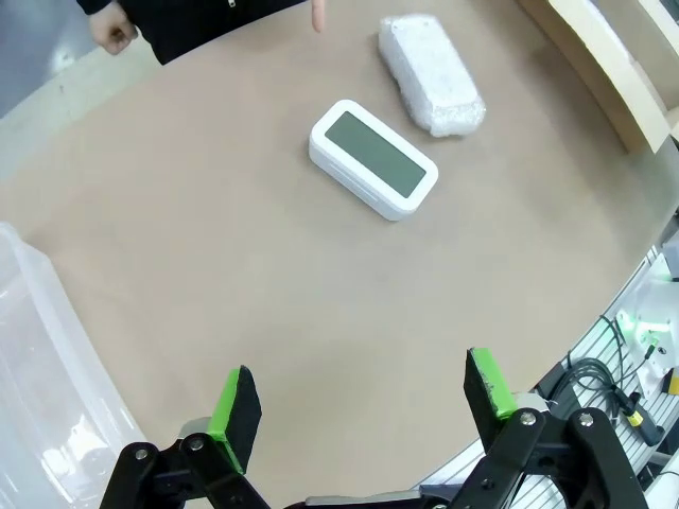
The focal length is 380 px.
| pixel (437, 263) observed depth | 447mm |
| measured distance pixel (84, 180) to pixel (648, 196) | 873mm |
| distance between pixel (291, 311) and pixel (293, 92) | 288mm |
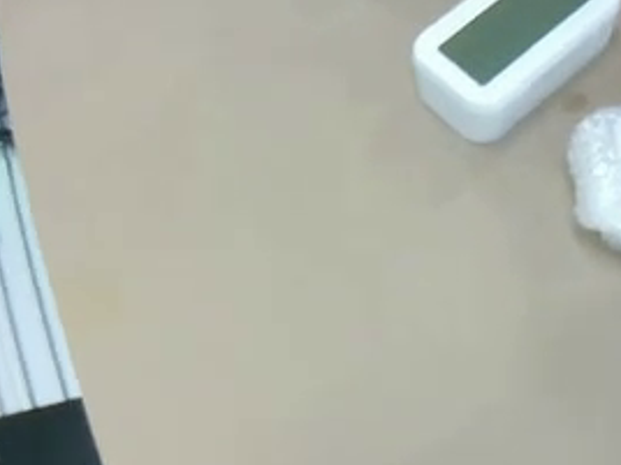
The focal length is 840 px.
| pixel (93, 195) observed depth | 553mm |
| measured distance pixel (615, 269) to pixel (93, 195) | 337mm |
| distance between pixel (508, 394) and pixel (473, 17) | 230mm |
